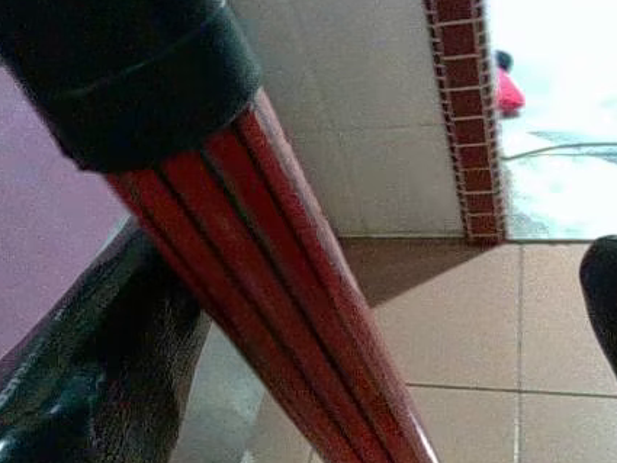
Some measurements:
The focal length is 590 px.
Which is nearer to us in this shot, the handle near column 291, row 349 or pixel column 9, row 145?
the handle near column 291, row 349

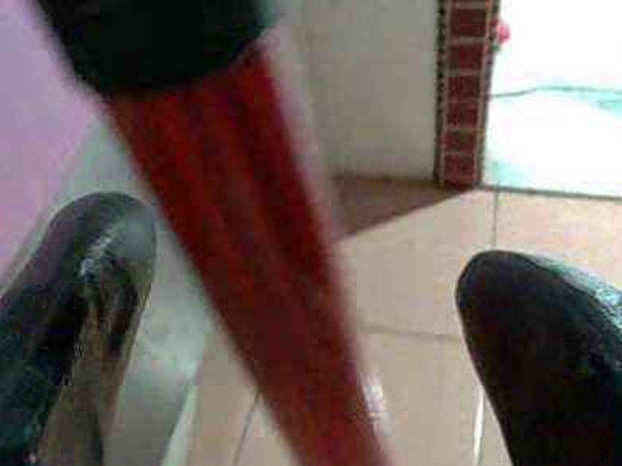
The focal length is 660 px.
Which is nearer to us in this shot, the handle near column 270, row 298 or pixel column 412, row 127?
the handle near column 270, row 298

